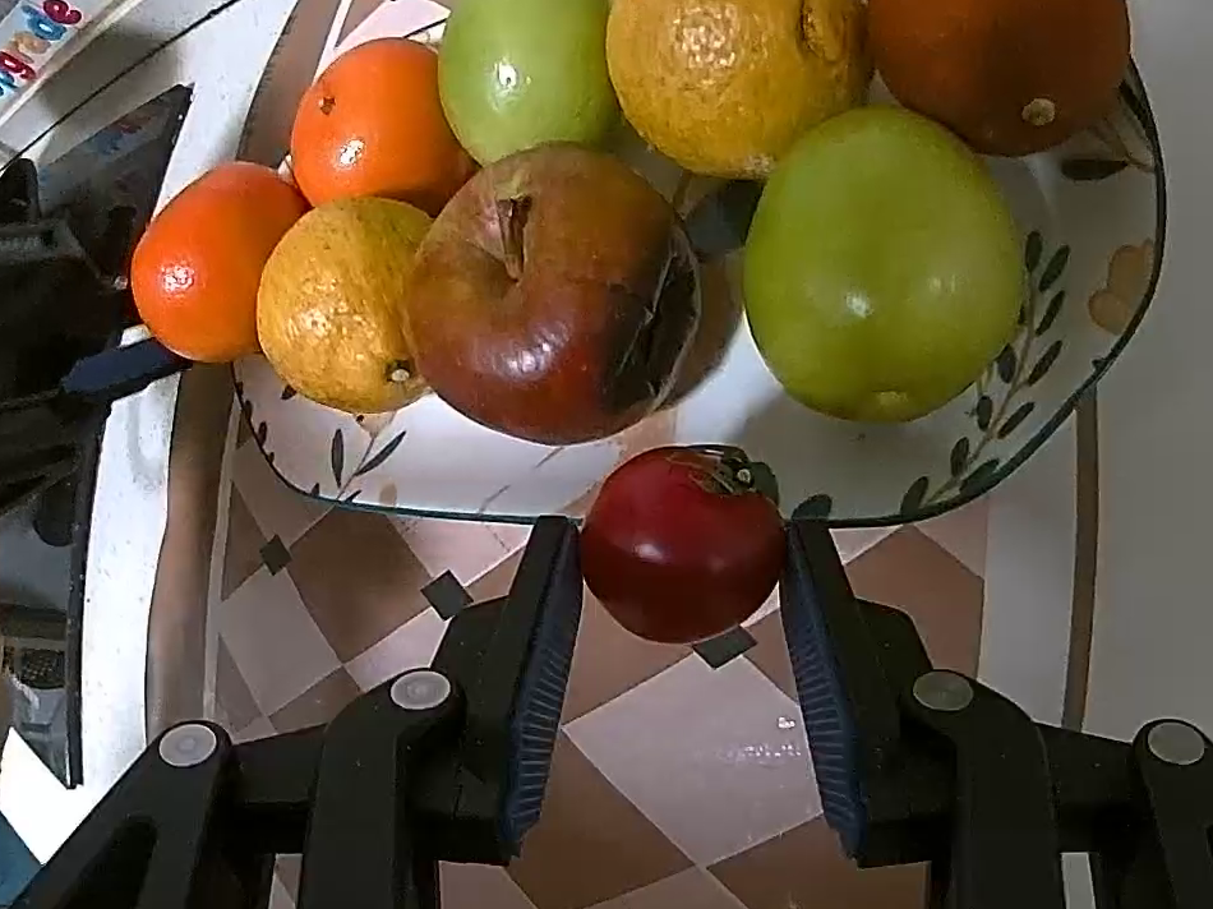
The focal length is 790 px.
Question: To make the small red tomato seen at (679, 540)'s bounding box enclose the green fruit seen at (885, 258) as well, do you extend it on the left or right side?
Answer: right

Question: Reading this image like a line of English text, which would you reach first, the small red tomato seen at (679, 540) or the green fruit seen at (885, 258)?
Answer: the small red tomato

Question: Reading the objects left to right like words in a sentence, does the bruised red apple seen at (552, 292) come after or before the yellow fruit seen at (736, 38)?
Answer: before

